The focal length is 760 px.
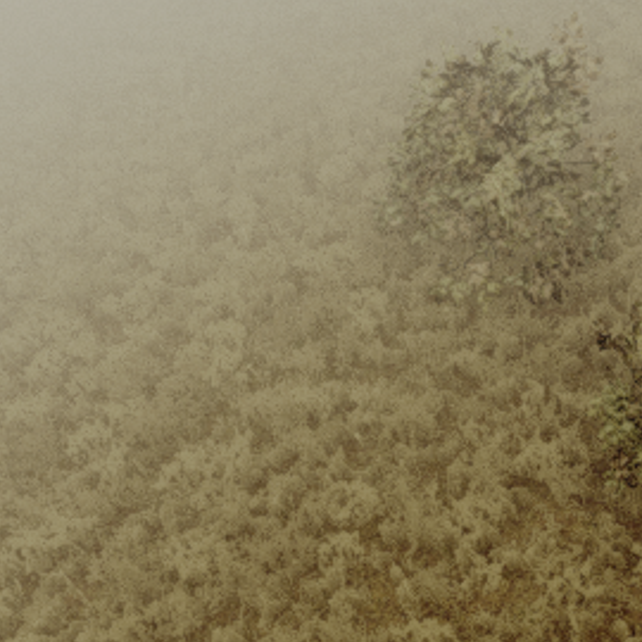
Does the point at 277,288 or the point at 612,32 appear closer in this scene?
the point at 277,288

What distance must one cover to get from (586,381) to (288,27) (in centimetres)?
1441

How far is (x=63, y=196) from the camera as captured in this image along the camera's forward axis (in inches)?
617

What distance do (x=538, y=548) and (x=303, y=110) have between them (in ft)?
36.7

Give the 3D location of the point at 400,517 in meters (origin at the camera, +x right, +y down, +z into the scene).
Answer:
(0.90, 2.05, 8.28)

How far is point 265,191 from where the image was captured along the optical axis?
1302 cm

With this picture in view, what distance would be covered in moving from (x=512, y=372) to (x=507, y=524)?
6.38ft

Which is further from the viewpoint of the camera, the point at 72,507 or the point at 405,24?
the point at 405,24

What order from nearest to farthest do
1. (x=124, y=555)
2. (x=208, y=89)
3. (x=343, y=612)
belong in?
(x=343, y=612) → (x=124, y=555) → (x=208, y=89)

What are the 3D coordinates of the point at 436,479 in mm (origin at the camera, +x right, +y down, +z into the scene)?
(1333, 1728, 8550)

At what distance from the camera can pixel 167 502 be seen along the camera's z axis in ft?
31.0

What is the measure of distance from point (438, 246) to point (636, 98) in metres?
5.20

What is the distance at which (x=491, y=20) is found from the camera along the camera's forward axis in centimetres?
1648

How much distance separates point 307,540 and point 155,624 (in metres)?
1.77

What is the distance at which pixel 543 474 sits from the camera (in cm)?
760

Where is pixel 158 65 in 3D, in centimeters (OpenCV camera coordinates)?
(-395, -650, 1961)

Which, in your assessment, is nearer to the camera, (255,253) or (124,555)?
(124,555)

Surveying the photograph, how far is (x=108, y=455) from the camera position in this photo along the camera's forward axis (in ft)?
32.7

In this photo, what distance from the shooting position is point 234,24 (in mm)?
20635

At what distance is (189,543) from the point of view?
844cm

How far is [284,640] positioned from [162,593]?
1358 mm

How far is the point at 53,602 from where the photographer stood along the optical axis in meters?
8.47

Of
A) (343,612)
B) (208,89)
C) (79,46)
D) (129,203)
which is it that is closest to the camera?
(343,612)
